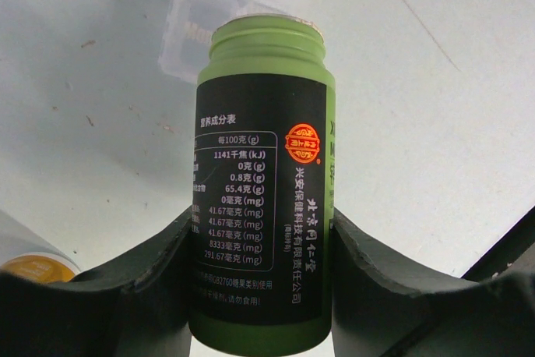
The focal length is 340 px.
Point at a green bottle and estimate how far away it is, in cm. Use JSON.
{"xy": [265, 93], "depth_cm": 9.8}
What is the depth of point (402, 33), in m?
0.172
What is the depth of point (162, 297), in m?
0.084
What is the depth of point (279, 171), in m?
0.097
